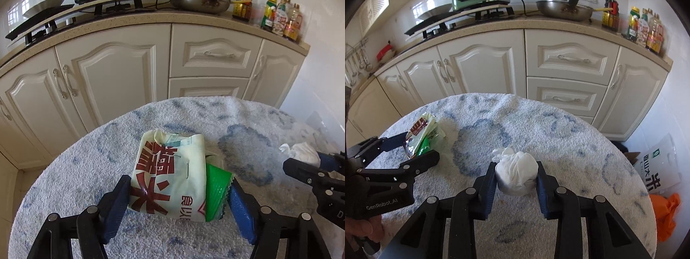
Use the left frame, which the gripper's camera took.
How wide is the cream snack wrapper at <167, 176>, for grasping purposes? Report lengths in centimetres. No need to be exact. 5 centimetres
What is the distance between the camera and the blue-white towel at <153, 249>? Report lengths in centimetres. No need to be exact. 8 centimetres
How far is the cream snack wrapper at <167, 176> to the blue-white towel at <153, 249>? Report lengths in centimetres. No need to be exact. 5 centimetres
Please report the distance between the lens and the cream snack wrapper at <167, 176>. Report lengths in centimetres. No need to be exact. 10 centimetres
